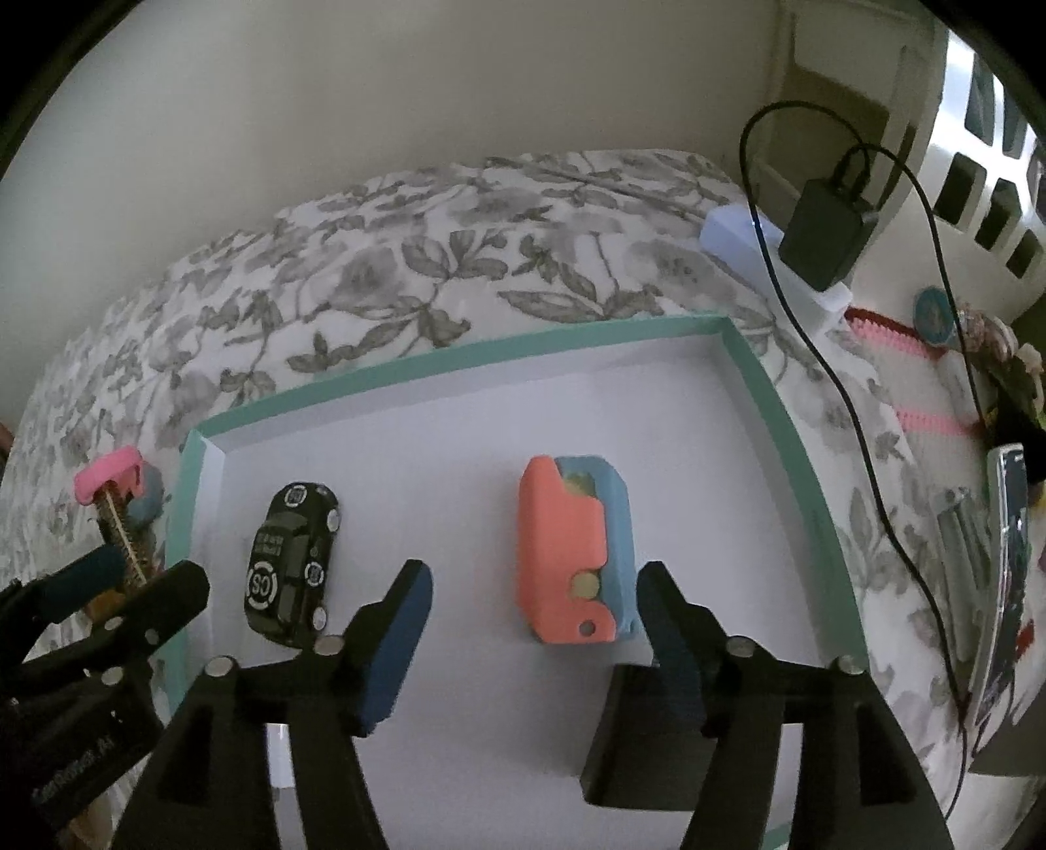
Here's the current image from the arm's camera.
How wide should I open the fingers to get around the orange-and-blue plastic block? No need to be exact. Approximately 4cm.
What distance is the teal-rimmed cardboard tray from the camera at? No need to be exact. Approximately 16cm.
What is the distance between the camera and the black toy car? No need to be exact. Approximately 13cm.
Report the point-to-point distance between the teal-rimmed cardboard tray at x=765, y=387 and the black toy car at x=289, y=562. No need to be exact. Approximately 22cm.
